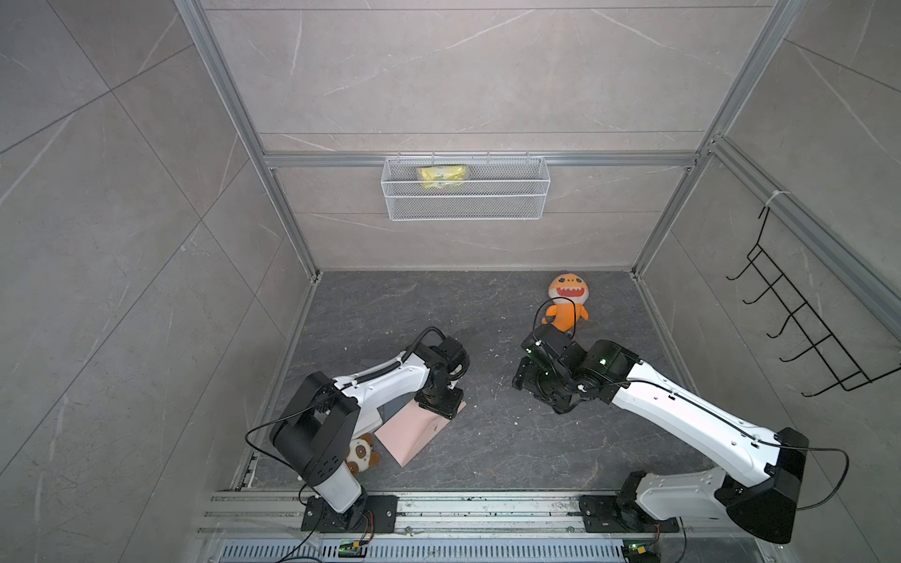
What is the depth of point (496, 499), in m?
0.784
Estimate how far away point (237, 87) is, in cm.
81.2
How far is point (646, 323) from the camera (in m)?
1.102
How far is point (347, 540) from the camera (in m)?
0.733
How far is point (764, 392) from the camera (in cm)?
77.1
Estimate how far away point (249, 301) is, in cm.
92.2
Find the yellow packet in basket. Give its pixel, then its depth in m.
(444, 178), 0.853 m
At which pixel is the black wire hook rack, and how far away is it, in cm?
(849, 376), 59.0 cm
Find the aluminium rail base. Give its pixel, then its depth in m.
(236, 527), 0.747 m
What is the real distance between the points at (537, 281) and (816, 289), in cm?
67.7
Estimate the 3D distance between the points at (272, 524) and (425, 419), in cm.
39.0
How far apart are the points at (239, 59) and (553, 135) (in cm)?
76.6
